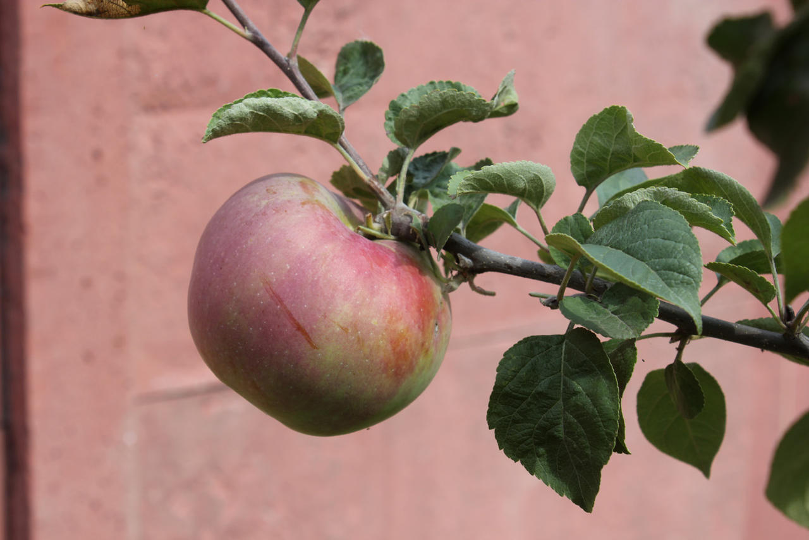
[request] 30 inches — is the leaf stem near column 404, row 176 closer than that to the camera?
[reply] yes
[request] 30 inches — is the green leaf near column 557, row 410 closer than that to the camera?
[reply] yes
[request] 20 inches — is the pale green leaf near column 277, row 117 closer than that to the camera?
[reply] yes
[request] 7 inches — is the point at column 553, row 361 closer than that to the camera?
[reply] no
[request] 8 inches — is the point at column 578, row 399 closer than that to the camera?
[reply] no
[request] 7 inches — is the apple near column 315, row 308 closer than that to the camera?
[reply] no
